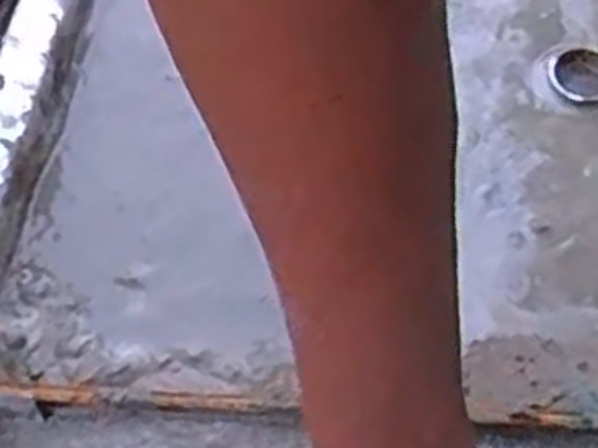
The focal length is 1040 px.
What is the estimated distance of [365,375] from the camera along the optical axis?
1.078 feet

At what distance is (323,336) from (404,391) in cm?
3.2

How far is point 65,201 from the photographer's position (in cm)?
56.2

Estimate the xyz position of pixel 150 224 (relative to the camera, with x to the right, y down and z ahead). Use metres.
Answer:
(-0.076, -0.001, 0.556)

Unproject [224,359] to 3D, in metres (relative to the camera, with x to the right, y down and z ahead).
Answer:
(-0.035, 0.064, 0.512)

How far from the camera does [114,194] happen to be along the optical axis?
567mm

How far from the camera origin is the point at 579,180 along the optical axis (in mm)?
552

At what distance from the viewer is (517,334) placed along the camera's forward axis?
1.631 feet

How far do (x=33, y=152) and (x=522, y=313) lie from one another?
26.4 cm

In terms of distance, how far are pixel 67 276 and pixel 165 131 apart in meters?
0.10

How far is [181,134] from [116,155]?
0.04 metres

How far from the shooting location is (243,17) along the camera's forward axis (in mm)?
272

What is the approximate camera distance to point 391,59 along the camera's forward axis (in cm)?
28.4

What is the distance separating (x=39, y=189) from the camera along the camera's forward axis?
0.56 m

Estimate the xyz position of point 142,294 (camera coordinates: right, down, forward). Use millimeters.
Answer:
(-76, 34, 531)

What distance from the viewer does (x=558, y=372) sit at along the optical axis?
0.48 metres
